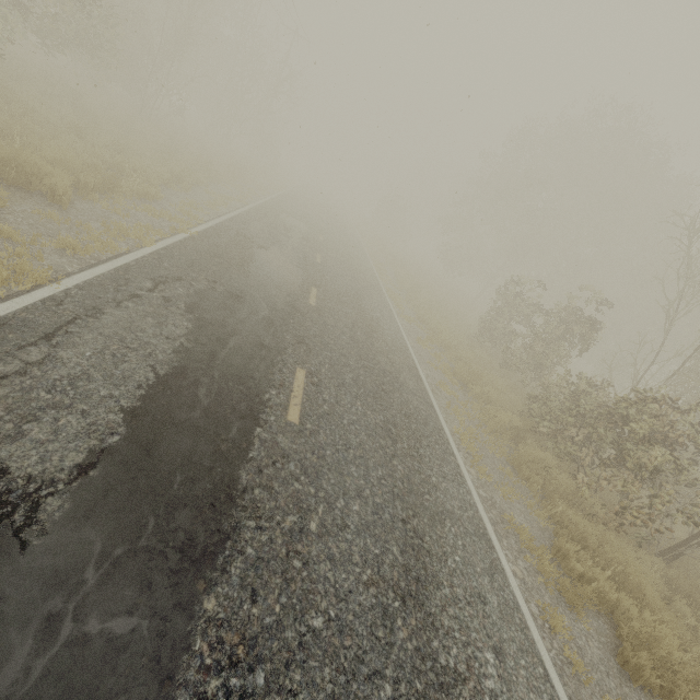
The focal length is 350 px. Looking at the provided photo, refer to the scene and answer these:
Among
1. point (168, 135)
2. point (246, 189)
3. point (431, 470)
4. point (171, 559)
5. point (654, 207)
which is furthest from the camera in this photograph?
point (654, 207)

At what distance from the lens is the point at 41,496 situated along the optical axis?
2.69 m

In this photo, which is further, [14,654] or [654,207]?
[654,207]

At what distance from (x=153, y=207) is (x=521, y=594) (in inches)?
465

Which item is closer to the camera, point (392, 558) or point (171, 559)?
point (171, 559)

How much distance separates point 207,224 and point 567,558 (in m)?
11.9

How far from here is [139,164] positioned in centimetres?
1120

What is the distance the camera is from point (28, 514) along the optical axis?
255 centimetres

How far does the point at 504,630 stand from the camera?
407cm

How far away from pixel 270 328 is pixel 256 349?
101cm

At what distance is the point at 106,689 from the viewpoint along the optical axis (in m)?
2.06

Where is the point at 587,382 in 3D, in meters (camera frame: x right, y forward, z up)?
(7.70, 11.33, -1.04)

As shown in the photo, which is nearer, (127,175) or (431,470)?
(431,470)

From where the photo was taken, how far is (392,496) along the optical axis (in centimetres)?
484

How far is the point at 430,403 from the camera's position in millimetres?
8531

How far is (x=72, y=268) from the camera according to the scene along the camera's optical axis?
5547 millimetres

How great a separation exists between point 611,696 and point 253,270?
9.92m

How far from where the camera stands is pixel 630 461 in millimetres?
8078

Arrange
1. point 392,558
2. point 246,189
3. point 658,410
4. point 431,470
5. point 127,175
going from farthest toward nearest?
point 246,189 → point 127,175 → point 658,410 → point 431,470 → point 392,558

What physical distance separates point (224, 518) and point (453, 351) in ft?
39.1

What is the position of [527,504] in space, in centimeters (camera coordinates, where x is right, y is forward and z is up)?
(367, 723, -320)
